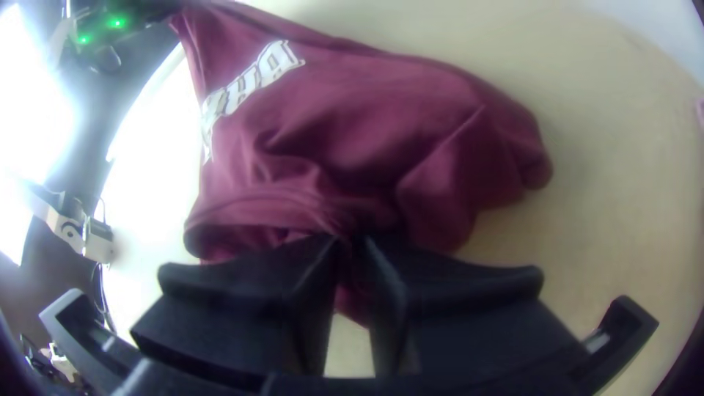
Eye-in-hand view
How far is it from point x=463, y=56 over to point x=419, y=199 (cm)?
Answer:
15.2 cm.
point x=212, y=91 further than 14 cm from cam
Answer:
Yep.
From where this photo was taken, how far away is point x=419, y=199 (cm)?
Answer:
11.4 cm.
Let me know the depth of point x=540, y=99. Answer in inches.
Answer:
5.8 in.
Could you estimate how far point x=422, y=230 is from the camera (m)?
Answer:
0.116 m.
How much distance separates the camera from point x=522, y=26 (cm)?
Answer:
18.5 cm.
